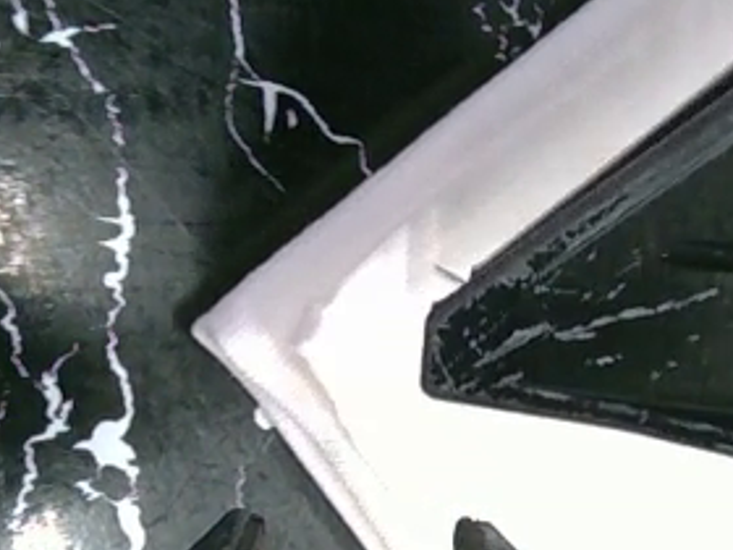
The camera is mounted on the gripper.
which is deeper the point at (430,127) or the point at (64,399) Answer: point at (430,127)
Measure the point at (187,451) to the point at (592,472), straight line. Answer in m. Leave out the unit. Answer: 0.098
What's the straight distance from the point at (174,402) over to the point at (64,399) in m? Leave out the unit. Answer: 0.020
